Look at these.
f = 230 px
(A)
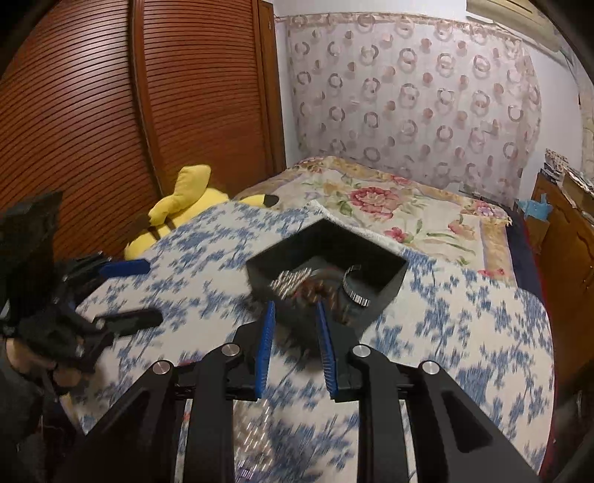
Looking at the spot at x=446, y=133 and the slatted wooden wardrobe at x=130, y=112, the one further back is the spot at x=446, y=133.
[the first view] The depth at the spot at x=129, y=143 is 60.9 centimeters.
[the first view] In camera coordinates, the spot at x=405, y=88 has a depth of 134.1 centimeters.
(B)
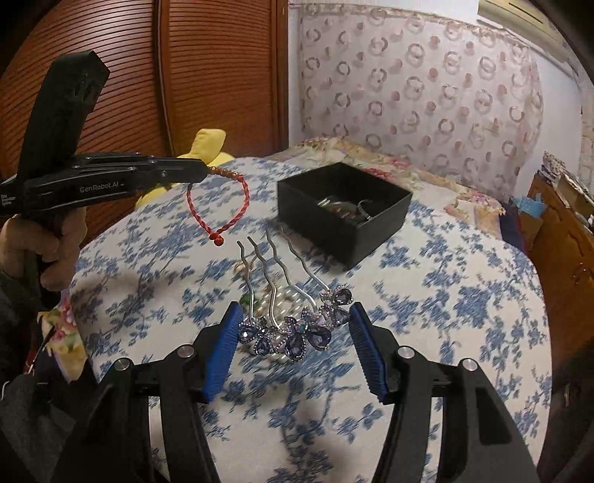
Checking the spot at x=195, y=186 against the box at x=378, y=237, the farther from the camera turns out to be the spot at x=195, y=186.
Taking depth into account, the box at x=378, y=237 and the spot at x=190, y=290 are 21.6 centimeters apart.
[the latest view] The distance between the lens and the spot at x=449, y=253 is 26.1 centimeters.
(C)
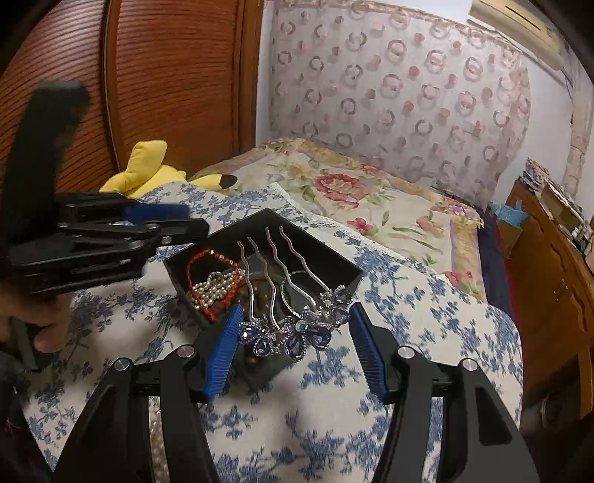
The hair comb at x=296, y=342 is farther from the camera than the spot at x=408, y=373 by 5.6 centimeters.
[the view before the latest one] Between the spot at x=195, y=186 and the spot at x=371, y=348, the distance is 42.9 centimeters.
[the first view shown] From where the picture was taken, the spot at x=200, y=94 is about 75.2 centimeters away.
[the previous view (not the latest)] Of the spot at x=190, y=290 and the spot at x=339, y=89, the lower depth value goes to the spot at x=190, y=290.
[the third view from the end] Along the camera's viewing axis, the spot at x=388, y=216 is 92.0 centimeters out.
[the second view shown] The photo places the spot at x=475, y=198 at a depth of 96.2 centimeters.
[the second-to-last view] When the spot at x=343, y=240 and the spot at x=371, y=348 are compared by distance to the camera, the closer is the spot at x=371, y=348.
